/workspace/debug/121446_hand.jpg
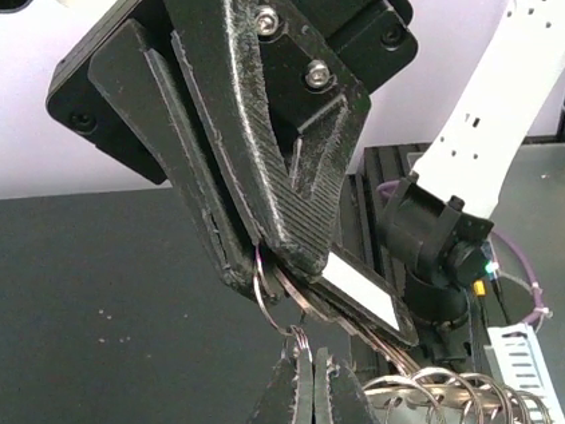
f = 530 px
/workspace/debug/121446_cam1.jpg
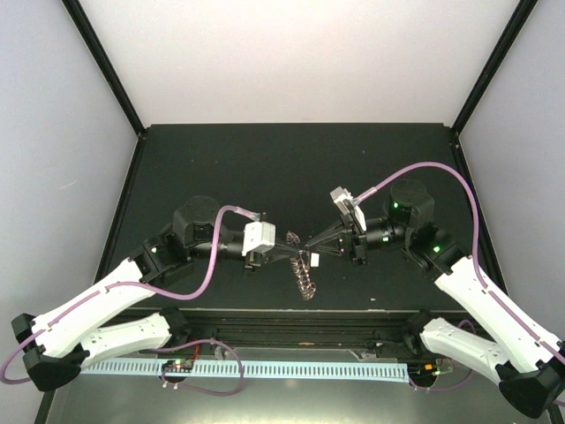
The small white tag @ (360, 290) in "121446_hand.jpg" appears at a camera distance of twelve centimetres.
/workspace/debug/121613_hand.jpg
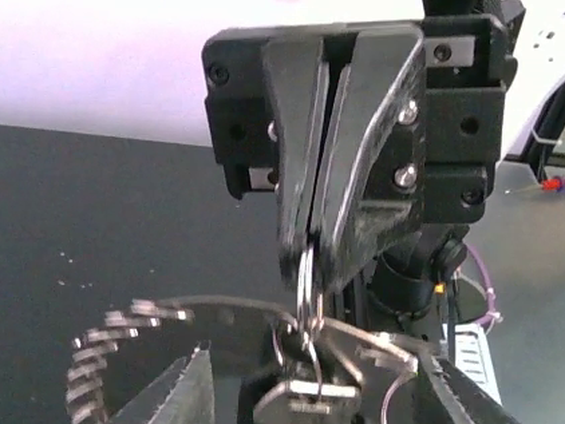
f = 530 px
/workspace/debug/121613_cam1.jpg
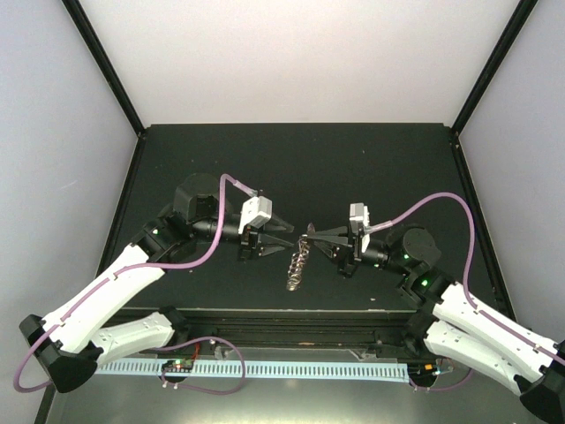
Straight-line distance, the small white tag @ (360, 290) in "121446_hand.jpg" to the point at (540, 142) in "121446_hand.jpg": seventy-one centimetres.
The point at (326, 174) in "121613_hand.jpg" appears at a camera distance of twelve centimetres.
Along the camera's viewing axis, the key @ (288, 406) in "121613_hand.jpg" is eleven centimetres out.
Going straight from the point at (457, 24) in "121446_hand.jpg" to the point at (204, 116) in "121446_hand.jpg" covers sixty-three centimetres.
